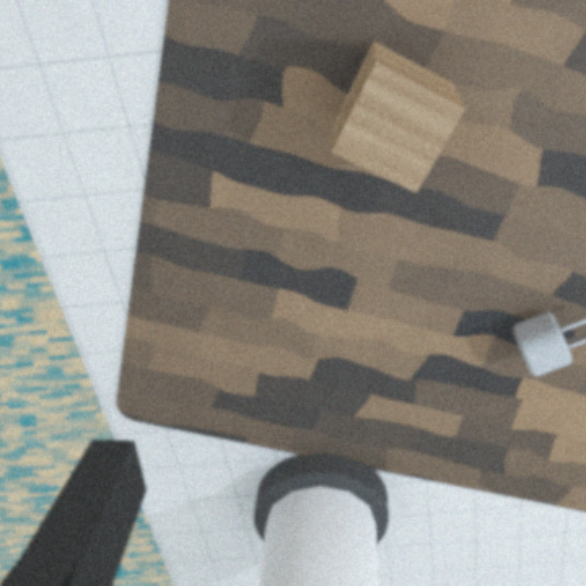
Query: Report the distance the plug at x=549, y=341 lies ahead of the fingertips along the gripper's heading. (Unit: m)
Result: 0.204
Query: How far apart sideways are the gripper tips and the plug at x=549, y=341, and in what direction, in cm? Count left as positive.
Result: -9.0
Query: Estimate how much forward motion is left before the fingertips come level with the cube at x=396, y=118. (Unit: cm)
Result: 18.6
